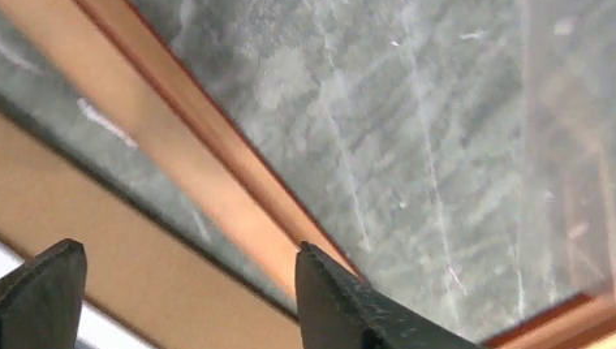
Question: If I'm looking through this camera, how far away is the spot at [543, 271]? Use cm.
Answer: 25.7 centimetres

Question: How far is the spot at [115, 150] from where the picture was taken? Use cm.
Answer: 16.7 centimetres

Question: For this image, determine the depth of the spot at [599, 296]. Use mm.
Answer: 278 millimetres

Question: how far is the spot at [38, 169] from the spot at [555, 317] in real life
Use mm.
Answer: 238 millimetres

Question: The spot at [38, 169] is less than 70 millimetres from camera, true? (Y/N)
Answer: N

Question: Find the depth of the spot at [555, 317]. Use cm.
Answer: 28.0 centimetres

